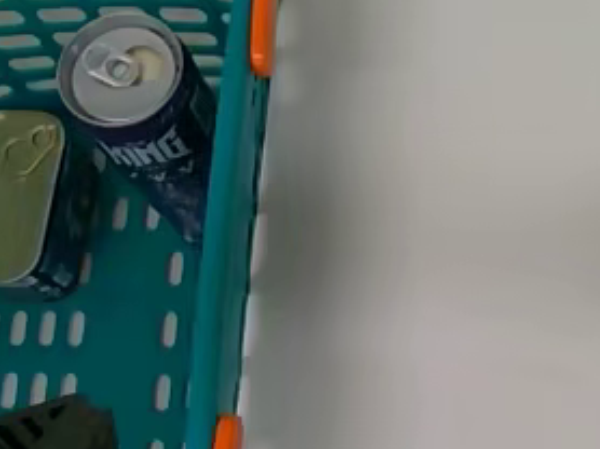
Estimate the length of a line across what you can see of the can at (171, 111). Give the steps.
True span ~ 5.3 cm
Edges: (111, 159), (206, 84)
Apparent span = sqrt((206 - 111)**2 + (159 - 84)**2) = 121 px
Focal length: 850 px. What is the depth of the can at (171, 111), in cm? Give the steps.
Distance = focal length * true span / apparent span = 850 * 5.3 / 121 = 37.2 cm
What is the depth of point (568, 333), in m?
0.33
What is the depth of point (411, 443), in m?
0.33
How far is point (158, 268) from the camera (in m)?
0.50
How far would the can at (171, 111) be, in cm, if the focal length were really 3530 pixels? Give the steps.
Distance = focal length * true span / apparent span = 3530 * 5.3 / 121 = 154.6 cm
